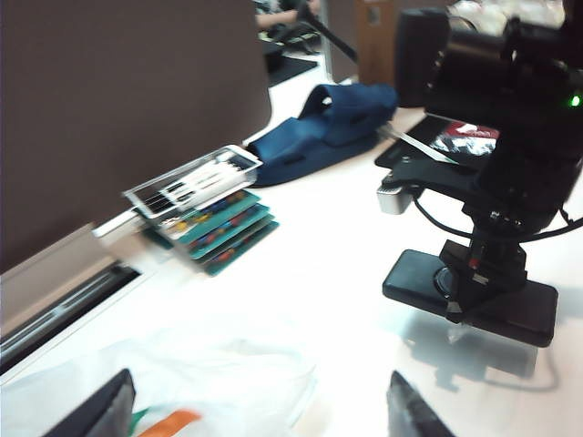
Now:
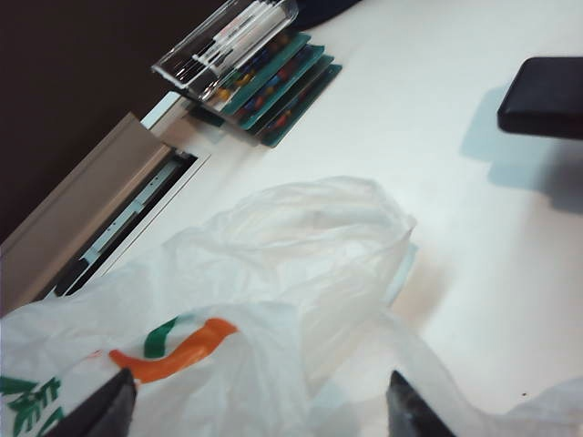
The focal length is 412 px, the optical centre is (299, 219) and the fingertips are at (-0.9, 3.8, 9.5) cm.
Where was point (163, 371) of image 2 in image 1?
out of view
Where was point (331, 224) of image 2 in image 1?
[253, 351]
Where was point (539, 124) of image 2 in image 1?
[406, 296]
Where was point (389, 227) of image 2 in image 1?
[298, 361]
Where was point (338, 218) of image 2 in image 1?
[259, 348]
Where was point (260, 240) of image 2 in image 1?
[193, 358]
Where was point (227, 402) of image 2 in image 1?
out of view
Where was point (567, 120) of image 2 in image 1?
[422, 298]
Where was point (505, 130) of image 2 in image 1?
[385, 296]
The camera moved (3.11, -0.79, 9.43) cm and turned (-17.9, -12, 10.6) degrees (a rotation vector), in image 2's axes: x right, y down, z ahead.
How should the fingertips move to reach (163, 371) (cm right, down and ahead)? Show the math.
In image 1: out of view, so can't triangulate
Depth ≈ 15.7 cm
Right of the camera = (x - centre x) × depth / focal length = (163 - 299) × 15.7 / 412 = -5.2 cm
Down from the camera = (y - centre y) × depth / focal length = (371 - 219) × 15.7 / 412 = 5.8 cm
From the fingertips = (right, down, depth) - fingertips = (-5.2, 5.8, 15.7) - (-0.9, 3.8, 9.5) = (-4.3, 2.0, 6.2) cm
Between the fingers? no
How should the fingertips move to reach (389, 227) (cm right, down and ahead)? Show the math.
In image 1: (298, 361)
Lens distortion: small
With the camera's turn undone = (298, 361) rotated by (17.9, 12, -10.6) degrees = (397, 219)
Disparity in x = 397 - 389 = 8 px, too small to triangulate
Depth ≈ 27.7 cm
Right of the camera = (x - centre x) × depth / focal length = (389 - 299) × 27.7 / 412 = 6.1 cm
Down from the camera = (y - centre y) × depth / focal length = (227 - 219) × 27.7 / 412 = 0.5 cm
From the fingertips = (right, down, depth) - fingertips = (6.1, 0.5, 27.7) - (-0.9, 3.8, 9.5) = (7.0, -3.3, 18.2) cm
Between the fingers? no
